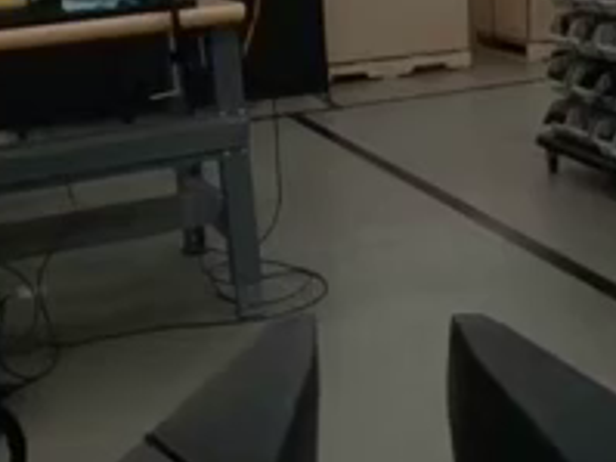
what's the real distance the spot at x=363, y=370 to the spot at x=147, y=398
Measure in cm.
57.1 cm
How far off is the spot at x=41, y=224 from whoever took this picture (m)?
2.877 m
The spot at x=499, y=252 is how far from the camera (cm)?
326.9 cm
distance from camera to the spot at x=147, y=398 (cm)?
235.4 cm
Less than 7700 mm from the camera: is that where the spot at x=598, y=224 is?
yep
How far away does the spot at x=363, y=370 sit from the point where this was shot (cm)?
259.2 cm
